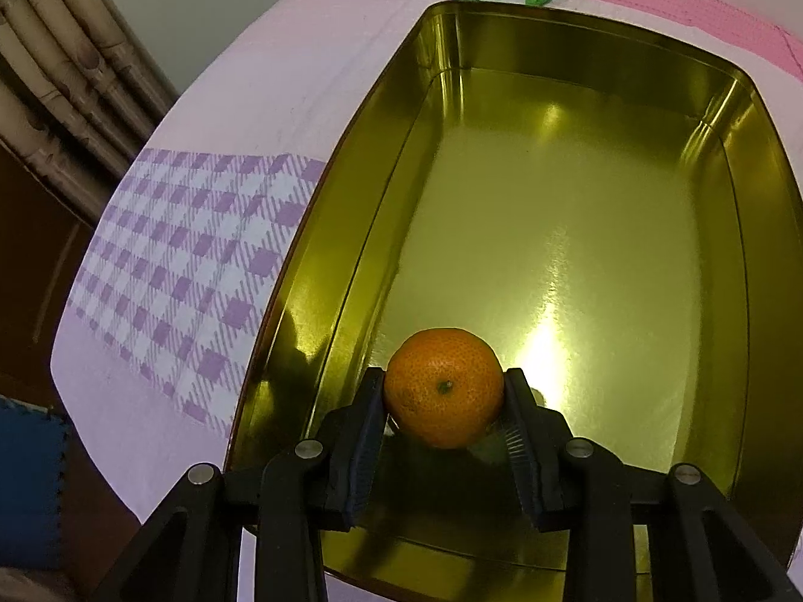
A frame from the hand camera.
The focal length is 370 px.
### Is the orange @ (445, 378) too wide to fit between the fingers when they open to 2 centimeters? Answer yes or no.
Yes.

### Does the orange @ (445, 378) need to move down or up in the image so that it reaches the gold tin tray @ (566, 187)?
up

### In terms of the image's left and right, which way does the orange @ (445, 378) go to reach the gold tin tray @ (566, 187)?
right

